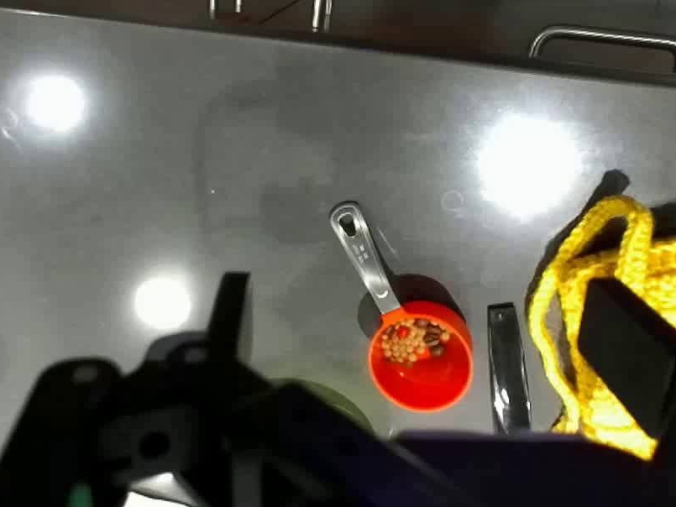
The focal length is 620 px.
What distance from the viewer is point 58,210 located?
393mm

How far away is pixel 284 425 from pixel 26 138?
0.351m

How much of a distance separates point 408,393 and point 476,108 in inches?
7.05

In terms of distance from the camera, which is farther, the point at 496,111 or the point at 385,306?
the point at 385,306

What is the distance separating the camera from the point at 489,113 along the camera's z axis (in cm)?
33.8

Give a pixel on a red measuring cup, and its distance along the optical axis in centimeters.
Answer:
(424,387), 39.5 centimeters

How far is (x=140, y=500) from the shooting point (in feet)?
1.686

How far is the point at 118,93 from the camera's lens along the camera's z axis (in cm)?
35.2

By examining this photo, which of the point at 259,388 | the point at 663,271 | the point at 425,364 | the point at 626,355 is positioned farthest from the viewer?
the point at 425,364

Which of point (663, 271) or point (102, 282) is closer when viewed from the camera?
point (663, 271)

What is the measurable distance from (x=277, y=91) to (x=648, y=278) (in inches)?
8.81

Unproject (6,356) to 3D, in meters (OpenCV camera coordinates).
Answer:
(-0.252, 0.078, 0.458)

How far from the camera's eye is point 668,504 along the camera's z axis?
75 millimetres

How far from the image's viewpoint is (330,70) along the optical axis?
1.098 ft

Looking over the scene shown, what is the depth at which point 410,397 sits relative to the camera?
0.393 metres

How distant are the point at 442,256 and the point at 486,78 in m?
0.109

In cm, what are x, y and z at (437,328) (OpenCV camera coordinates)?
(6.2, 4.7, 39.3)

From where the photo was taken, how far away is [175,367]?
0.110 m

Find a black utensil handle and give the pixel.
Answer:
(509, 368)
